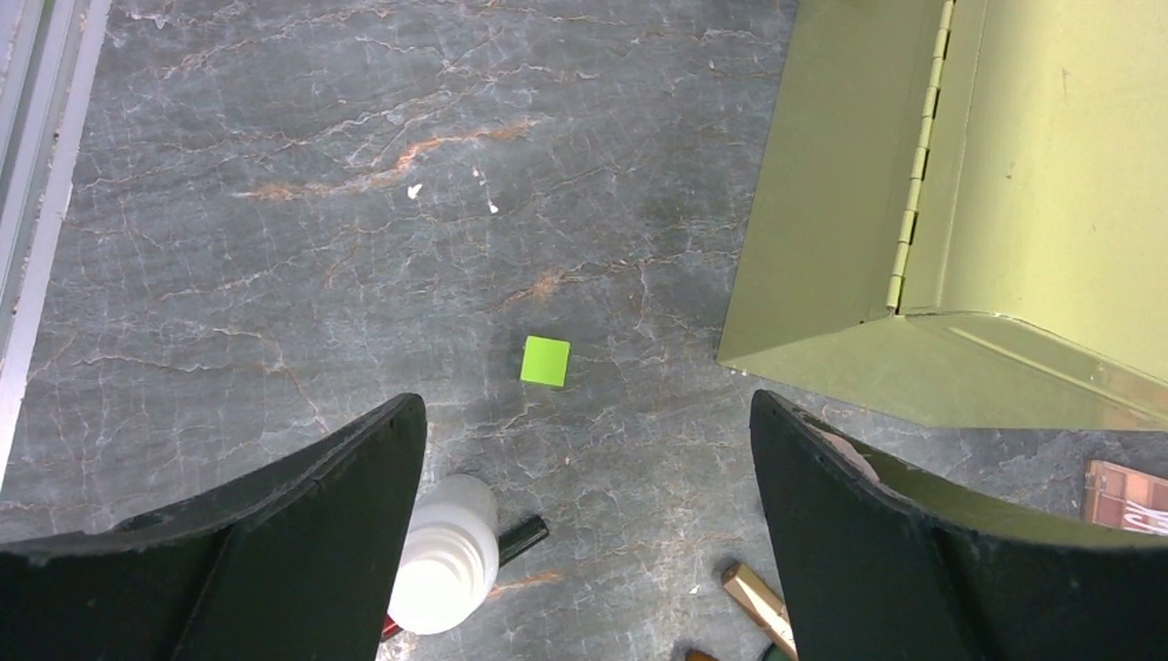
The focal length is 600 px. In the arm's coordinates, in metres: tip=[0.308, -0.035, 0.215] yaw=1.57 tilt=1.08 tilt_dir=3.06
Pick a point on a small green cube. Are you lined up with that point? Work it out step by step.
Small green cube: pixel (546, 351)
Where the gripper would land if lowered straight down: (541, 429)
Offset right in the picture ≈ 0.001 m
Offset up in the picture ≈ 0.042 m
Picture right, in the arm's axes = (cos(yaw), sin(yaw)) = (cos(1.57), sin(1.57)) = (0.001, 1.000)
Picture up, in the arm's axes = (-sin(yaw), cos(yaw)) = (-1.000, 0.001)
Move = offset right · picture right + offset up · picture up = 0.001 · (0.001, 1.000) + 0.042 · (-1.000, 0.001) = (-0.042, 0.001) m
New position = tip + move = (0.308, -0.035) + (-0.042, 0.001) = (0.266, -0.034) m
Length of the move = √((-0.042)² + 0.001²) = 0.042 m
Lined up (within 0.02 m)? 0.042 ≥ 0.02, so no
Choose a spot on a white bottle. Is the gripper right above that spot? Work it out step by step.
White bottle: pixel (448, 568)
Where the gripper would land if lowered straight down: (541, 429)
Offset right in the picture ≈ -0.038 m
Offset up in the picture ≈ -0.047 m
Picture right, in the arm's axes = (cos(yaw), sin(yaw)) = (cos(1.57), sin(1.57)) = (0.001, 1.000)
Picture up, in the arm's axes = (-sin(yaw), cos(yaw)) = (-1.000, 0.001)
Move = offset right · picture right + offset up · picture up = -0.038 · (0.001, 1.000) + (-0.047) · (-1.000, 0.001) = (0.047, -0.038) m
New position = tip + move = (0.308, -0.035) + (0.047, -0.038) = (0.355, -0.073) m
Length of the move = √(0.047² + (-0.038)²) = 0.060 m
Lined up (within 0.02 m)? 0.060 ≥ 0.02, so no
